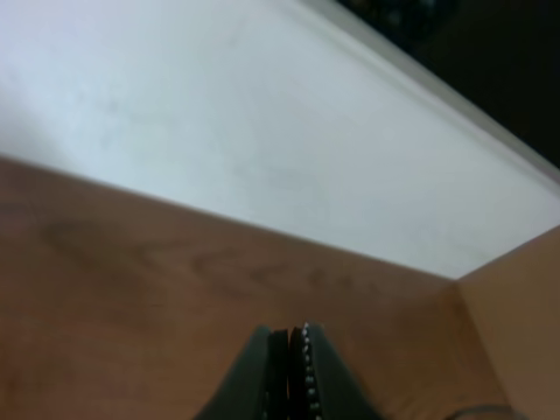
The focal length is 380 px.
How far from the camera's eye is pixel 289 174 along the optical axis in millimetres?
615

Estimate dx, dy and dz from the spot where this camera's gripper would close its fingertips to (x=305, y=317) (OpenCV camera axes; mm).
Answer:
(43, 155, 569)

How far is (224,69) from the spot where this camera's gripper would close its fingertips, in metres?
0.416

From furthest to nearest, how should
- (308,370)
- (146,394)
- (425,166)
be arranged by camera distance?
(425,166)
(146,394)
(308,370)

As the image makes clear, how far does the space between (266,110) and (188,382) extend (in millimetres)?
368

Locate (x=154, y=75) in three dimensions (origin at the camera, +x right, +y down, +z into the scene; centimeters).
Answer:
(-14.6, -15.8, 44.6)

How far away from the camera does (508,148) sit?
0.657 metres

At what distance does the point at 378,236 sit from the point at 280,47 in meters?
0.495

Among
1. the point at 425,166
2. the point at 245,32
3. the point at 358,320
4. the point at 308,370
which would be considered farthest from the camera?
the point at 358,320

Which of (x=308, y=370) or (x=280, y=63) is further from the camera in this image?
(x=280, y=63)

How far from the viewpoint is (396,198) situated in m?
0.715

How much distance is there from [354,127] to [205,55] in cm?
23.6

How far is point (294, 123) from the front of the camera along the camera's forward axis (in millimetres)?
533

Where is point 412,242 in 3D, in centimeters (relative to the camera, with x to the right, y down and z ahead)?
(30.3, 7.3, 85.7)

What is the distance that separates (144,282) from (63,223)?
0.431 feet

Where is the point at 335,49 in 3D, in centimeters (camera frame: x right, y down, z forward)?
(6.7, -19.3, 45.3)

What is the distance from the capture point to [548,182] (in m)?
0.756

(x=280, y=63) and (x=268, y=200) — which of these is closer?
(x=280, y=63)

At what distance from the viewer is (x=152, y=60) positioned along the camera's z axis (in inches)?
16.98

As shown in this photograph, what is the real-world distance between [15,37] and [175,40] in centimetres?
15.9

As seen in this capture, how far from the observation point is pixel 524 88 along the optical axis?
0.681m

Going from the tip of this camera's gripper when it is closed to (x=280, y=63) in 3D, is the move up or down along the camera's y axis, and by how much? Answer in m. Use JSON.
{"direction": "up", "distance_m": 0.211}

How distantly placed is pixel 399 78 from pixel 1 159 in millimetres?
541

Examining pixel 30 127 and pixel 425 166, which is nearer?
pixel 30 127

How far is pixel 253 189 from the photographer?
63.1 centimetres

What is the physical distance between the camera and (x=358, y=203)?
0.710m

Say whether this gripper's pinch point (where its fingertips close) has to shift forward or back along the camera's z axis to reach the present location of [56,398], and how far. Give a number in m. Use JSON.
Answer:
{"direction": "forward", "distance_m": 0.303}
